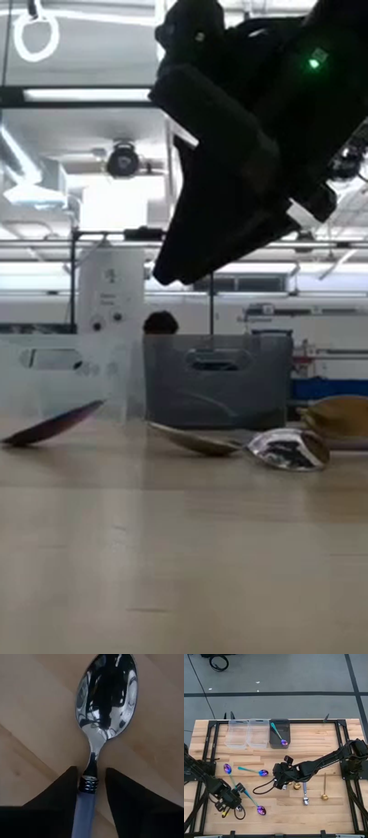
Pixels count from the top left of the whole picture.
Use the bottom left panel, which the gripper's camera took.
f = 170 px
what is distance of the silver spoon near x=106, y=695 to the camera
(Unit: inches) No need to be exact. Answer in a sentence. Seen from the camera, the silver spoon near x=106, y=695 lies at a depth of 4 inches.
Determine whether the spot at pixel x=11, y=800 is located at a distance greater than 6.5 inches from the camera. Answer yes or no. no
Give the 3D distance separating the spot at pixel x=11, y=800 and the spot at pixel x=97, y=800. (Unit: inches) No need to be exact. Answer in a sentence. The spot at pixel x=11, y=800 and the spot at pixel x=97, y=800 sit about 2 inches from each other.
